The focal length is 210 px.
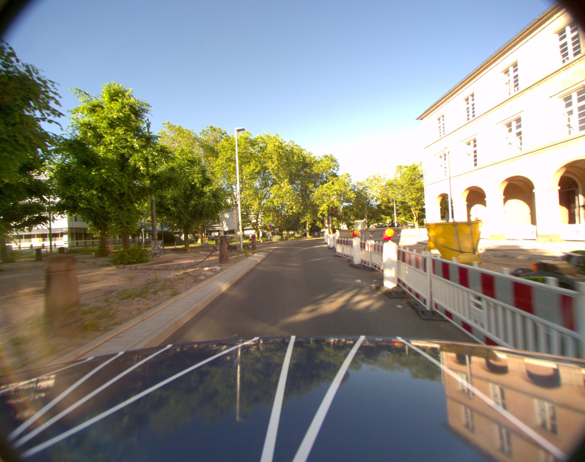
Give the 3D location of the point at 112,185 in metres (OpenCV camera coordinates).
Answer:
(-9.03, -2.35, 10.22)

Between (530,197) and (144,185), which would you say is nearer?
(144,185)

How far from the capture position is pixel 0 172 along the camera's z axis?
4.93 metres

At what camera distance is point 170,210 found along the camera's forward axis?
57.3 ft

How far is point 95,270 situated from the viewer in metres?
10.3

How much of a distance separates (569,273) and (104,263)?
19.2m

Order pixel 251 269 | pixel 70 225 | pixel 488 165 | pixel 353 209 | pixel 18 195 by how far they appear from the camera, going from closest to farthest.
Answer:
pixel 251 269
pixel 18 195
pixel 488 165
pixel 70 225
pixel 353 209

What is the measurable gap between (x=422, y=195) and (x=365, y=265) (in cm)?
4049

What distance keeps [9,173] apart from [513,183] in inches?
1109

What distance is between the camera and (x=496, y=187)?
15.6 meters

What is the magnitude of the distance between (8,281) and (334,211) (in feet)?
132

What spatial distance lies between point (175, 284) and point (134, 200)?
915cm

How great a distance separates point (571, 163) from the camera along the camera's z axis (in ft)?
38.2

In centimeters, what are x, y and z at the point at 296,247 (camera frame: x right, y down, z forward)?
(28, 143, 2062)

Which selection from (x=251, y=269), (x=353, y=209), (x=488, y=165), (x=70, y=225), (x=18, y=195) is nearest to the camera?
(x=251, y=269)

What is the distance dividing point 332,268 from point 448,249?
449 cm

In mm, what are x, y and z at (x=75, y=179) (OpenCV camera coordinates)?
(-10122, -2470, 9521)

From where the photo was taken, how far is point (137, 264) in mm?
11536

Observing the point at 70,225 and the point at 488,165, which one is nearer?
the point at 488,165

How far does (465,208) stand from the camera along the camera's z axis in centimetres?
1872

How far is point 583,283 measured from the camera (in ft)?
9.47

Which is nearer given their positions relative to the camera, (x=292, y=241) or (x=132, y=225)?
(x=132, y=225)

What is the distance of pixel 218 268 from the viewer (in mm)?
8673
